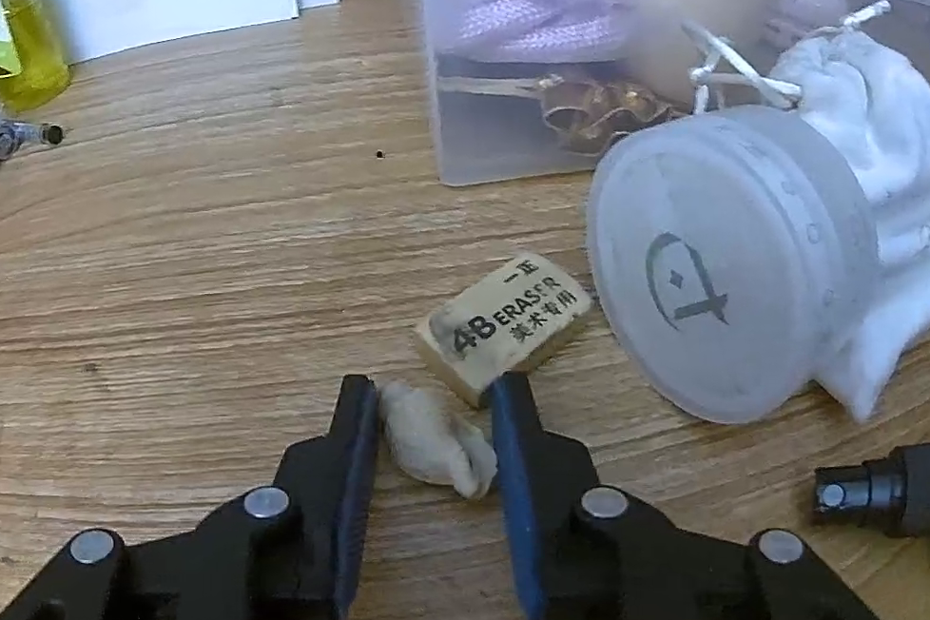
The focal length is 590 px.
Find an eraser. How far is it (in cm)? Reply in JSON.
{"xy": [520, 314], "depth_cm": 13.6}
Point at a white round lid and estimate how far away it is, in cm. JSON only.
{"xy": [710, 237], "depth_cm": 10.1}
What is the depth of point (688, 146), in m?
0.101
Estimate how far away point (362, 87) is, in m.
0.225
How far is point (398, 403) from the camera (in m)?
0.124
